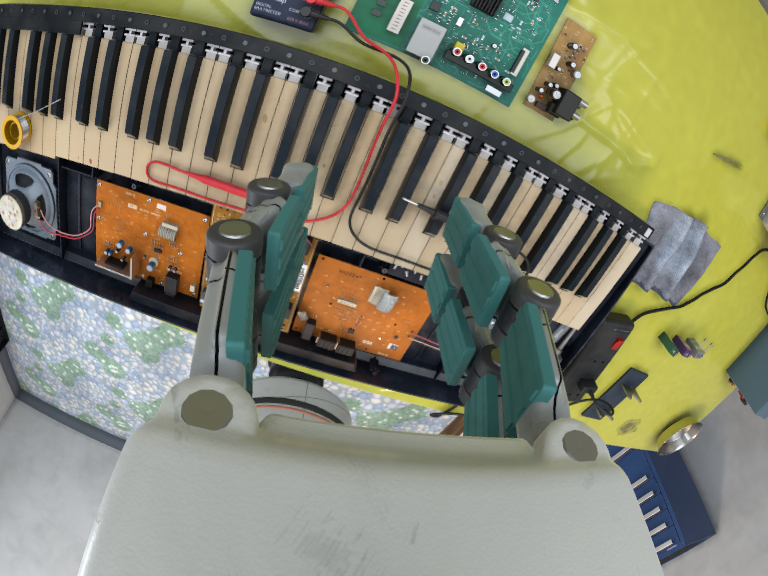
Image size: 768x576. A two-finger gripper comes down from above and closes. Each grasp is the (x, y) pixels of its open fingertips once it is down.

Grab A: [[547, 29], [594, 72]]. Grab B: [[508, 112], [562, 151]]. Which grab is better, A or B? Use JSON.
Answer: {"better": "A", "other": "misses"}

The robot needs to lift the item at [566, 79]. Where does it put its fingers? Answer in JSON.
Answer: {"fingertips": [[535, 71], [588, 113]]}

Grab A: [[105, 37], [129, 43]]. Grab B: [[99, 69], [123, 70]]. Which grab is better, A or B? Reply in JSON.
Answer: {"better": "B", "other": "off_balance"}

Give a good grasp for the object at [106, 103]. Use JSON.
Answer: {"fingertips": [[96, 82], [120, 87]]}

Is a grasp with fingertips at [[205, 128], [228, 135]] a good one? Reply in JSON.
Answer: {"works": true}

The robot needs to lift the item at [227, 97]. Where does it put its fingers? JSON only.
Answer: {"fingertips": [[206, 109], [237, 116]]}

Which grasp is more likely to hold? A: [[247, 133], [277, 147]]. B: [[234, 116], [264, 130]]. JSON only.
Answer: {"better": "B", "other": "finger_hits_object"}

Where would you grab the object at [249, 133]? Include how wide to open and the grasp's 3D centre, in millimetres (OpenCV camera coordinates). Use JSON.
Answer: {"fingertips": [[233, 116], [266, 126]], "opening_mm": 33, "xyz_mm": [-120, -149, 306]}

